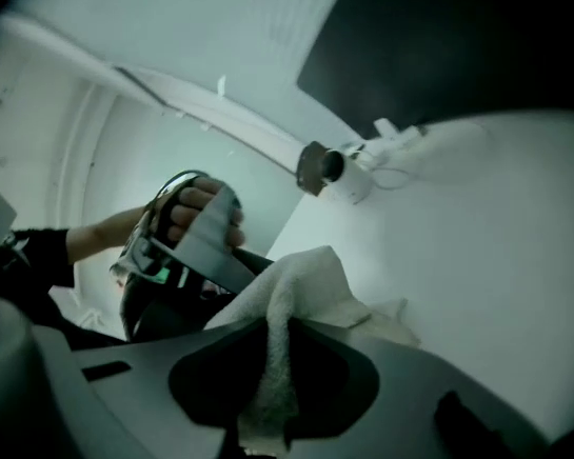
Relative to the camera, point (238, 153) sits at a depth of 146.2 cm.
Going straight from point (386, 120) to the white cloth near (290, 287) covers 36.8 cm.
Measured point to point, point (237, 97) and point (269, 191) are 103.2 cm apart.
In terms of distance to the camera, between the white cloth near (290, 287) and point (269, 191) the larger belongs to point (269, 191).
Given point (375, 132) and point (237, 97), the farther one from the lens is point (237, 97).
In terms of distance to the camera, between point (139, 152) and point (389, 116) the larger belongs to point (139, 152).
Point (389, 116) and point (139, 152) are 232.3 cm apart.
